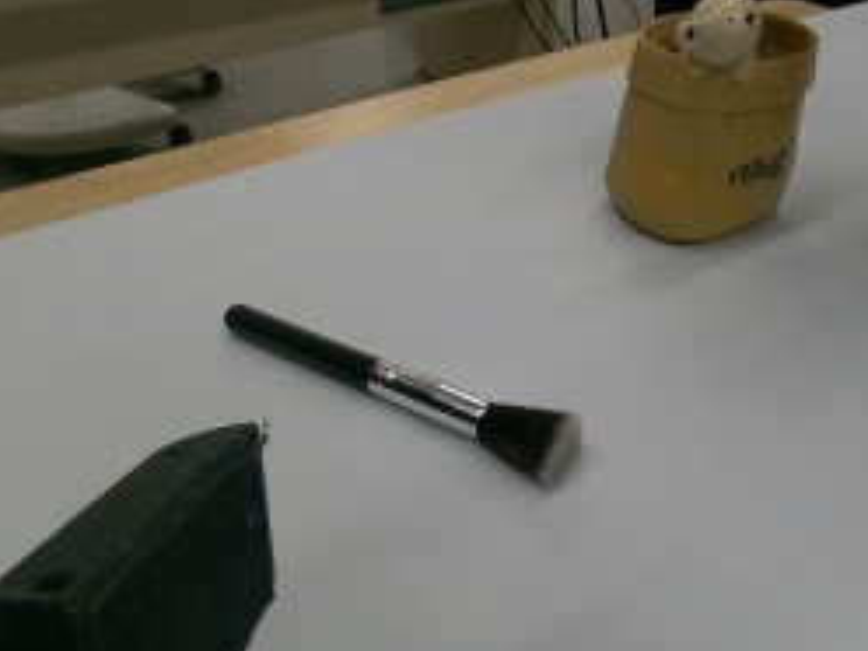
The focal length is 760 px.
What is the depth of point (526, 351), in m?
0.288
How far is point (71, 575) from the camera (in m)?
0.063
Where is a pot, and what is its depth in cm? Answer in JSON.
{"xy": [705, 127], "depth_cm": 30.5}
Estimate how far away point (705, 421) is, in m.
0.261
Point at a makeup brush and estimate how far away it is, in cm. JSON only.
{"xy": [407, 390], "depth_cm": 25.9}
